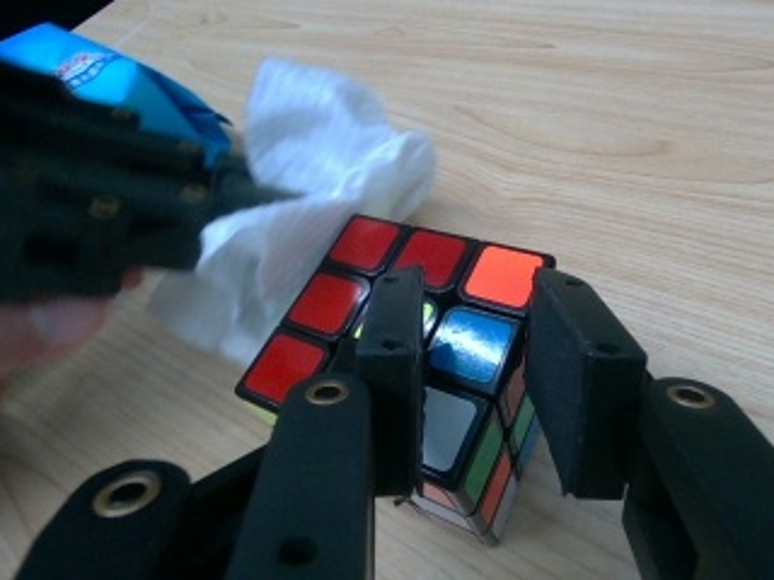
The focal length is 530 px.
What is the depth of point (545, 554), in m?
0.133
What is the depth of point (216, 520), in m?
0.062
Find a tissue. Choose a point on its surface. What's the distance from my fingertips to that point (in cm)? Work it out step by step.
Where the fingertips would meet: at (466, 320), depth ≈ 11.2 cm
Tissue: at (327, 151), depth ≈ 14.4 cm
Ahead = object depth − fingertip depth = 14.4 − 11.2 = 3.2 cm
Right of the fingertips ≈ -3.5 cm
Down from the fingertips ≈ -4.4 cm
Distance = √(ahead² + right² + down²) = √(3.2² + (-3.5)² + (-4.4)²) = 6.5 cm
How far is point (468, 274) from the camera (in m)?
0.103
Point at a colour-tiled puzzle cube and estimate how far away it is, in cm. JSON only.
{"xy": [480, 428], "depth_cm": 8.6}
